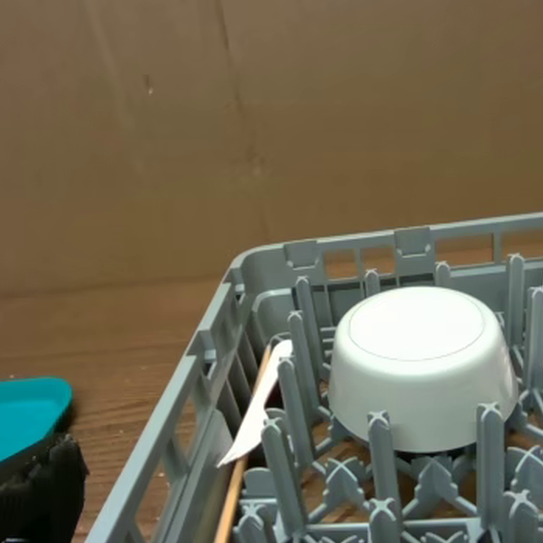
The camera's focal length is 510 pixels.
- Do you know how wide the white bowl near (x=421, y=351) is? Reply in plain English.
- 0.101 m wide.
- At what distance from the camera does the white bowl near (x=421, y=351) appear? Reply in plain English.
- Roughly 0.274 m.
